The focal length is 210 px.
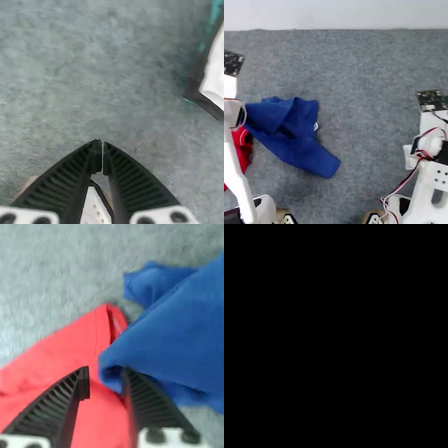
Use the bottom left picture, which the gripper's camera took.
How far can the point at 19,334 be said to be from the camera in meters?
0.28

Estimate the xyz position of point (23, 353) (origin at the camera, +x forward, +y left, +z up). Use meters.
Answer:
(0.264, 0.113, -0.022)

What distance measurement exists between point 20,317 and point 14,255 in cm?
8.7

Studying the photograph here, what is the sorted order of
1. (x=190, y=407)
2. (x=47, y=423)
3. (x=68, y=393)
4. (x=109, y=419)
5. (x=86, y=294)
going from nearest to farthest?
(x=47, y=423), (x=68, y=393), (x=109, y=419), (x=190, y=407), (x=86, y=294)

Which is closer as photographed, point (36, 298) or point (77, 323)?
point (77, 323)

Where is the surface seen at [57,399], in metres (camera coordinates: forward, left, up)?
(0.099, 0.026, -0.030)

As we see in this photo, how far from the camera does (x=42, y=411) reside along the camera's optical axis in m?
0.09

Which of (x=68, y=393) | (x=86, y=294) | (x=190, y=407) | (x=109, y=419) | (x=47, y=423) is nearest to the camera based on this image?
(x=47, y=423)

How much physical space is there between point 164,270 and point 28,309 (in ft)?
0.58

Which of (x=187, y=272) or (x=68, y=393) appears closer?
(x=68, y=393)

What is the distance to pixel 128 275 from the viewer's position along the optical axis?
24.6 cm

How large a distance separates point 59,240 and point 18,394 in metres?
0.20

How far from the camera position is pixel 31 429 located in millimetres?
80

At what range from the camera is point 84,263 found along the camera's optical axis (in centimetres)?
26.2

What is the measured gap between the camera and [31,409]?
0.09m

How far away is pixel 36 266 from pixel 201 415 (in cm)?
26.8

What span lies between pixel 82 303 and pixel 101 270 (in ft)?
0.15

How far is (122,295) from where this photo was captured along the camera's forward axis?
25.2cm

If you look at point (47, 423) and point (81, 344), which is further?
point (81, 344)

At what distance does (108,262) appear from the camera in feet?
0.84

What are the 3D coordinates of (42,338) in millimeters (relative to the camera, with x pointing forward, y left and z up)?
(271, 91, -4)

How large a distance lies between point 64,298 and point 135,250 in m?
0.10

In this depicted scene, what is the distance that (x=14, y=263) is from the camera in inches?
11.17
